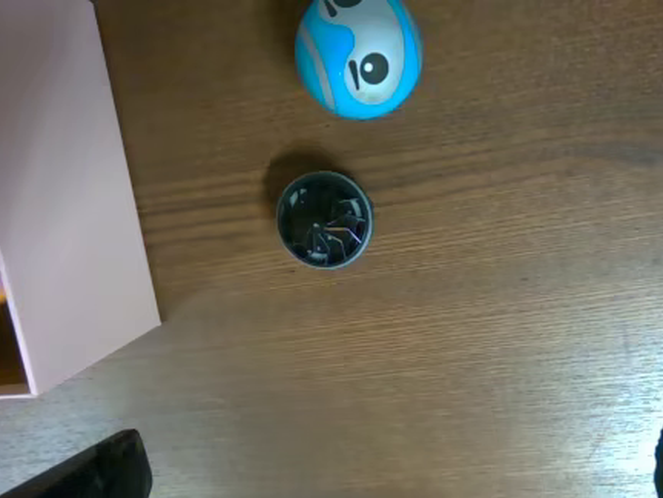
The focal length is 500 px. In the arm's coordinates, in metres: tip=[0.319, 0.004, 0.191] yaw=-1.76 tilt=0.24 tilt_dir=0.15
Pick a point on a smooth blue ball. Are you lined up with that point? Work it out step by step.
Smooth blue ball: pixel (359, 48)
Going straight down, the gripper lands at: (418, 264)
Gap right in the picture: about -0.024 m
Gap up in the picture: about 0.104 m
Picture right, in the arm's axes = (cos(yaw), sin(yaw)) = (cos(-1.76), sin(-1.76)) = (-0.188, -0.982)
Picture up, in the arm's axes = (-sin(yaw), cos(yaw)) = (0.982, -0.188)
Move = gap right * picture right + gap up * picture up = -0.024 * (-0.188, -0.982) + 0.104 * (0.982, -0.188) = (0.107, 0.004) m
New position = tip + move = (0.319, 0.004) + (0.107, 0.004) = (0.426, 0.008) m
Length of the move = sqrt(0.107^2 + 0.004^2) = 0.107 m
Lined up (within 0.02 m)? 0.107 >= 0.02, so no
